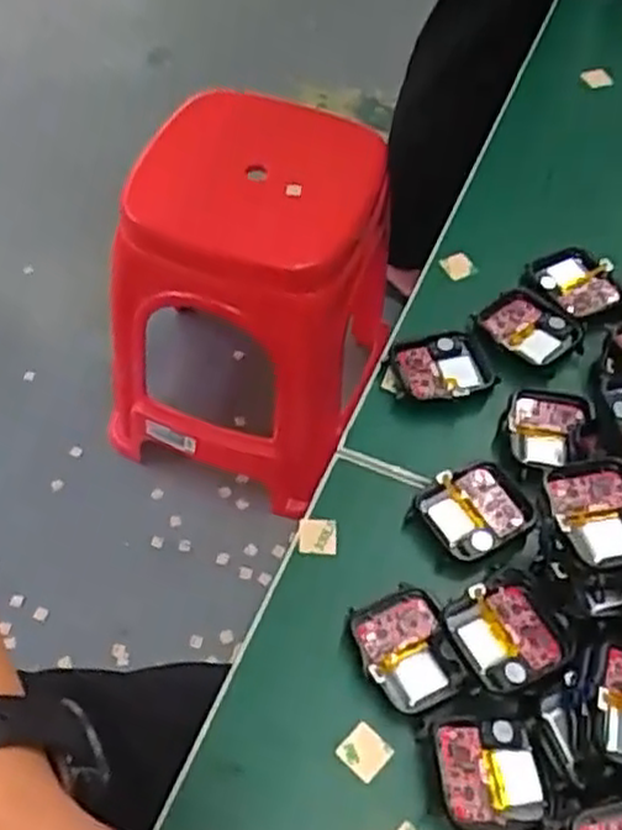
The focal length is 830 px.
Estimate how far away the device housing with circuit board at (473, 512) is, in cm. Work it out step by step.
Edge pixels: (443, 470), (502, 547)
Real span: about 4.0 cm
Apparent span = sqrt((502 - 443)^2 + (547 - 470)^2) = 97 px
Distance = focal length * real span / apparent span = 830 * 4.0 / 97 = 34.2 cm
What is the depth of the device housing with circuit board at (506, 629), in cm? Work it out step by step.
Edge pixels: (473, 584), (536, 683)
Real span: about 4.3 cm
Apparent span = sqrt((536 - 473)^2 + (683 - 584)^2) = 117 px
Distance = focal length * real span / apparent span = 830 * 4.3 / 117 = 30.5 cm
